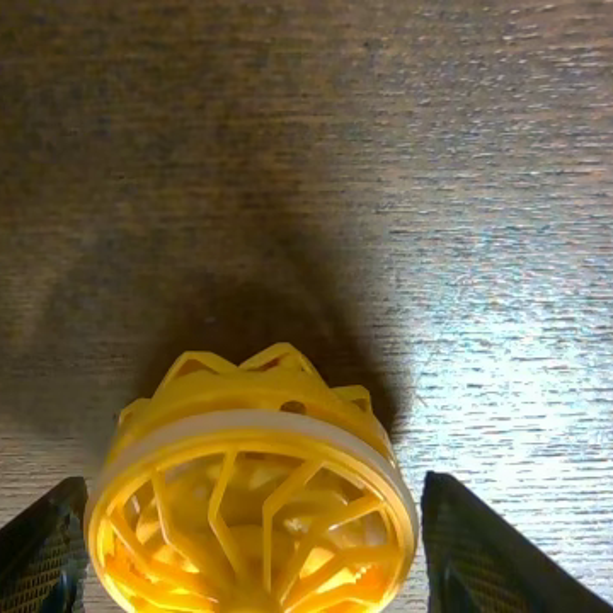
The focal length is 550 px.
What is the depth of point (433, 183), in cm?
8.2
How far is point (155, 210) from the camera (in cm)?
8.5
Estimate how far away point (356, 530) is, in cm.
8.3
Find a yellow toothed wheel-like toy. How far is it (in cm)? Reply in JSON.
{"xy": [252, 511], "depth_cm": 8.1}
